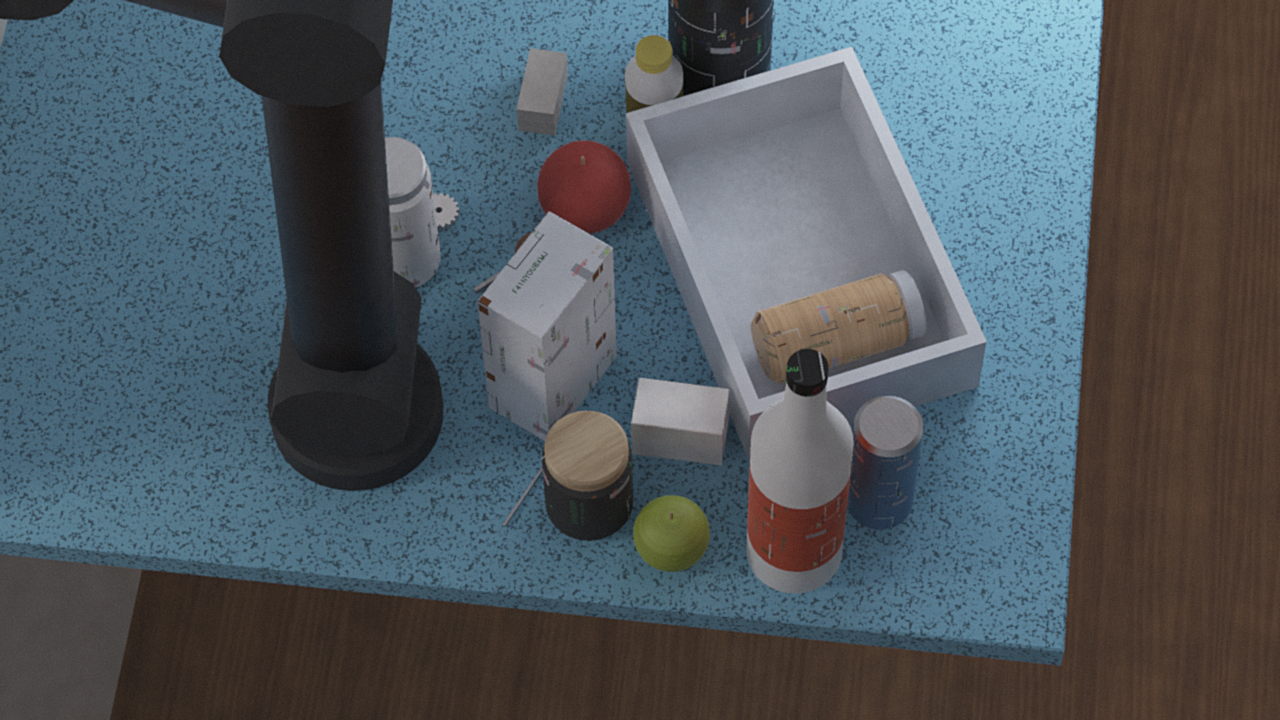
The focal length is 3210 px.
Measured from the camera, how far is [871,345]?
2586mm

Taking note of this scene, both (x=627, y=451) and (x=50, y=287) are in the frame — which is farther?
(x=50, y=287)

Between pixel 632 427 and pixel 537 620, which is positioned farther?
pixel 537 620

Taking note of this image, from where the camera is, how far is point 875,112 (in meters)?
2.65

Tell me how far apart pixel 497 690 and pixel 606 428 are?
1.06m

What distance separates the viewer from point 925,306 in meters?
2.65

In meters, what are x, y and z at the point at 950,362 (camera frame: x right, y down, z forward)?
(0.248, 0.002, 2.557)

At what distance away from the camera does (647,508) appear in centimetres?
251.0

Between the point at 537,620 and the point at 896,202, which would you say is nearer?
the point at 896,202

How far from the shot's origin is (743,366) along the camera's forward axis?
2.54 meters

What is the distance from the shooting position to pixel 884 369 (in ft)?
8.32

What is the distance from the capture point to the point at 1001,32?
9.126 feet

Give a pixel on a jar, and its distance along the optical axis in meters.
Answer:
[840, 323], 2.573 meters

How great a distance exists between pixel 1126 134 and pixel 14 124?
5.100 feet

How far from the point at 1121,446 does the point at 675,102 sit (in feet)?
3.73

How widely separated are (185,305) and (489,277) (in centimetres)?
25.3

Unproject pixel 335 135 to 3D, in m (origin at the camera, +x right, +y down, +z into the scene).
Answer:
(-0.206, -0.152, 2.167)

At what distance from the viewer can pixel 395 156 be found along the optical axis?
2551 millimetres
